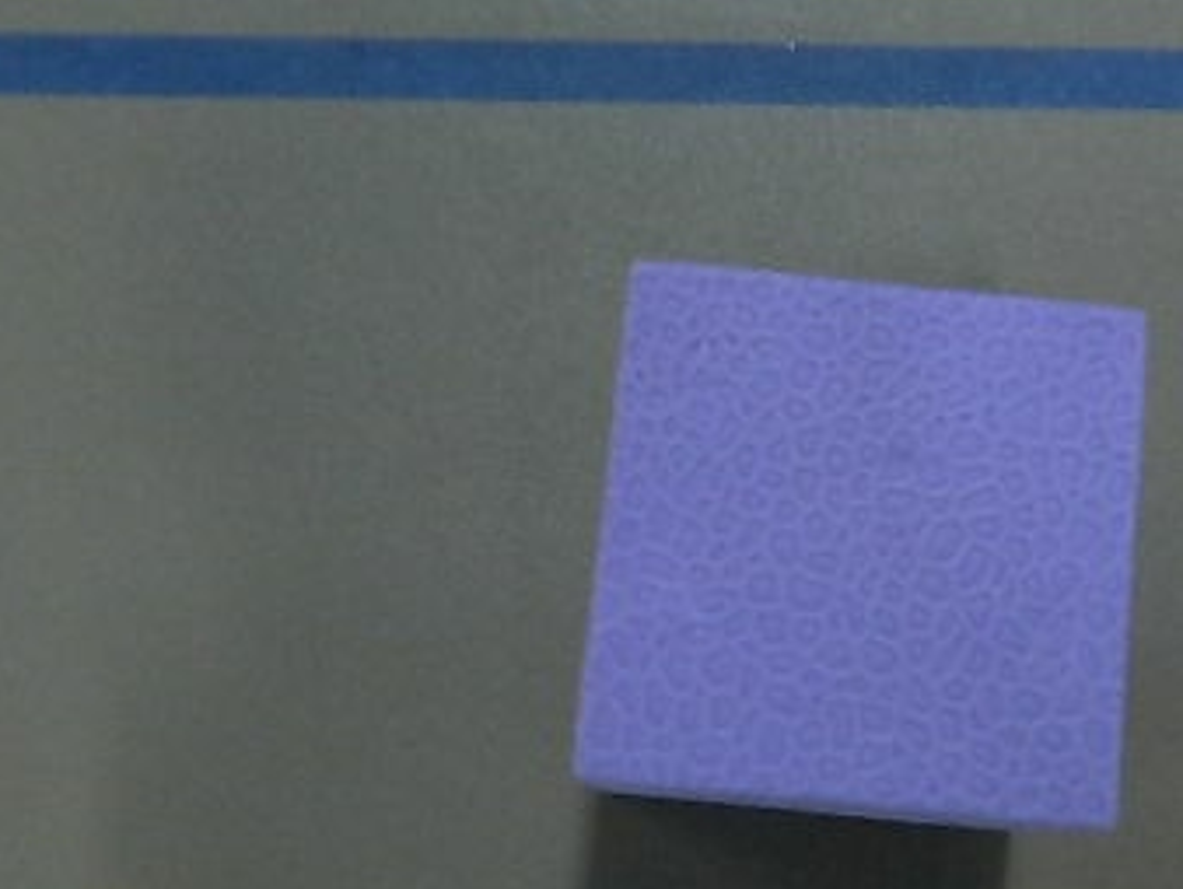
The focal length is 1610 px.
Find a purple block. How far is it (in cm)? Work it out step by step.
Location: (862, 561)
Endpoints: (602, 523), (1128, 574)
Span in the image = sqrt((1128 - 602)^2 + (574 - 523)^2) = 528 px
Physical span: about 6.0 cm
Distance from the camera = focal length * physical span / span in the image = 1610 * 6.0 / 528 = 18.3 cm
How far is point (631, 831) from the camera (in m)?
0.24
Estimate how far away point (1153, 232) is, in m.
0.25
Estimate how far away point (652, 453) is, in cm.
18.5
